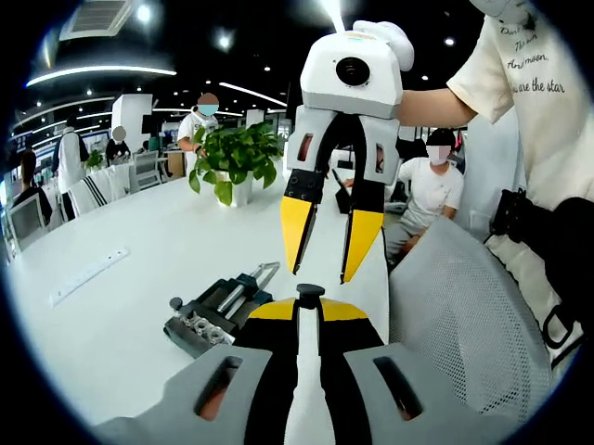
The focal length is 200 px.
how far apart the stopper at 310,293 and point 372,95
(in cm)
14 cm
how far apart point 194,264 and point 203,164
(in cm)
36 cm
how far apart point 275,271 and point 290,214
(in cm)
26 cm
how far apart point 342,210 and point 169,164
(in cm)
386 cm
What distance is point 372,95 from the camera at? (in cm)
11 cm
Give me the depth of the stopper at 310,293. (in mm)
118 mm
